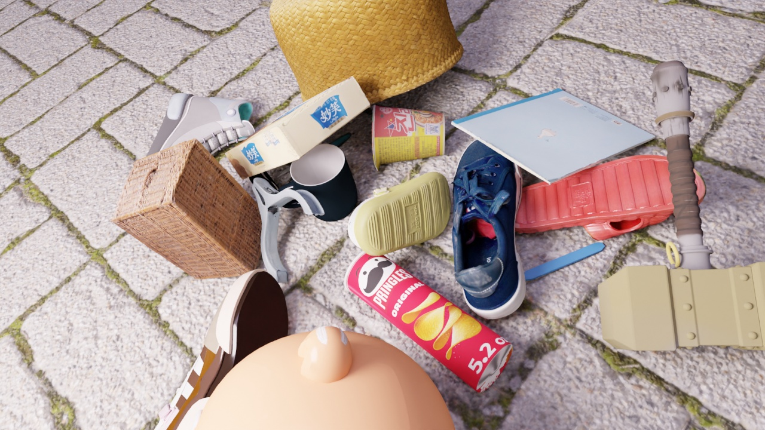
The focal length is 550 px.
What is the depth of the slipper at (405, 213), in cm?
75.8
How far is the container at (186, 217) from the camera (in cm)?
78.4
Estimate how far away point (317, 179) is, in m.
0.794
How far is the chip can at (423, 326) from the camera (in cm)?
68.2
